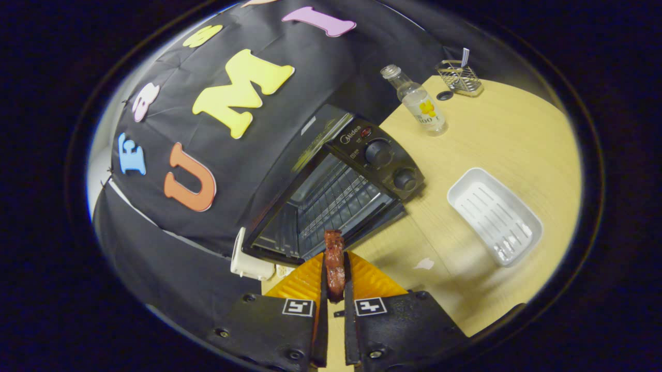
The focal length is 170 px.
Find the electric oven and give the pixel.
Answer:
[331,199]

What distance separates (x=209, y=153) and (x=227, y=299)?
2.351ft

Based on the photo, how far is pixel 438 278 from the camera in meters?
0.161

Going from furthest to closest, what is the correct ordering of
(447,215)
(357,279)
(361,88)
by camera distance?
(361,88)
(447,215)
(357,279)

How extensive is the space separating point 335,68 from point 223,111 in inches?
17.26

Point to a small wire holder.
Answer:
[459,76]

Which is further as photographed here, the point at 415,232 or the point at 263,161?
the point at 263,161

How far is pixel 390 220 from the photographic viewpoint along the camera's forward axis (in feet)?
0.885

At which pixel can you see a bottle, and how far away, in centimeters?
(419, 103), 24.0 centimeters

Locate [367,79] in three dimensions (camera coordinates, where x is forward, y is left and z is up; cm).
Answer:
(46.1, -13.2, 45.8)

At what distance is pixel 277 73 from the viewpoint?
41.2 centimetres

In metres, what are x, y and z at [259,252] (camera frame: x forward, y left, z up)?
(0.271, 0.134, -0.132)

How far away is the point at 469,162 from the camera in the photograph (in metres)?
0.214

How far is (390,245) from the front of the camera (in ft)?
0.863

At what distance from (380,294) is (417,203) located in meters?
0.231

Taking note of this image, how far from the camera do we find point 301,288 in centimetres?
8.1

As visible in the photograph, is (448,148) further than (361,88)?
No

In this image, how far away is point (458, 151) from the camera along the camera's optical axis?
0.794 feet

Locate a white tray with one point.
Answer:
(494, 214)

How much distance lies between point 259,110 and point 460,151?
0.599 metres

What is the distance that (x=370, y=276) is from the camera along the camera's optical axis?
0.304 feet
